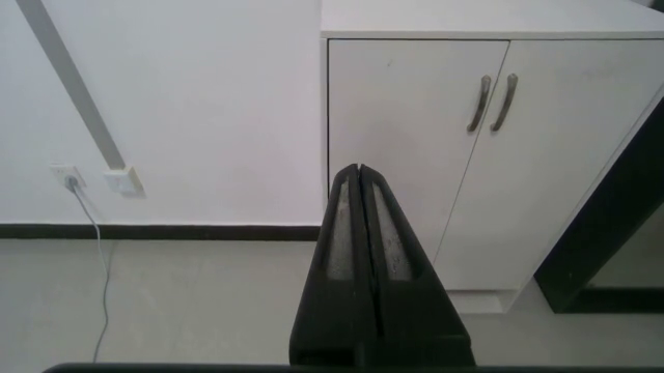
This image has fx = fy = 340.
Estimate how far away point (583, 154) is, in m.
0.616
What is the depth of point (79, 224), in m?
1.163
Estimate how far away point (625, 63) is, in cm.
50.5
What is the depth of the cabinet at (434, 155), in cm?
62.0
